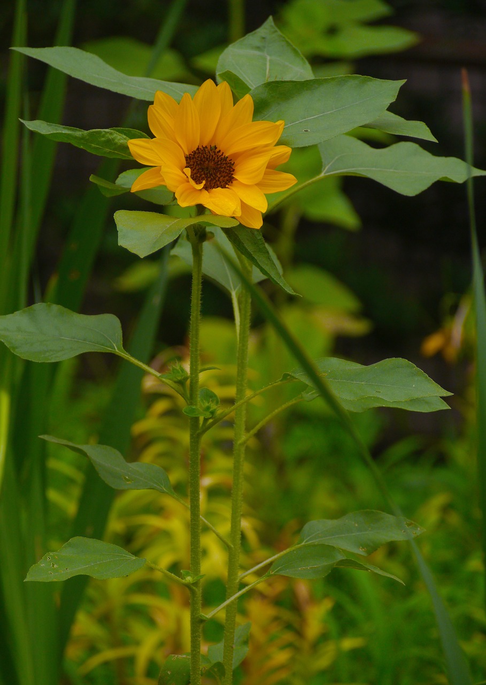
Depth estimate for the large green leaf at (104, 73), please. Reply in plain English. 71.7 cm, roughly.
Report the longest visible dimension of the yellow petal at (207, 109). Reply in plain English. Maybe 4.6 cm.
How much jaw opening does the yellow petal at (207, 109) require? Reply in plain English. Best guess: 1.7 cm.
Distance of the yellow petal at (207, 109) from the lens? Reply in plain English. 67.8 cm, roughly.
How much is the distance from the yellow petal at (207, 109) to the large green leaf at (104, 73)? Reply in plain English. Estimated: 9.5 cm.
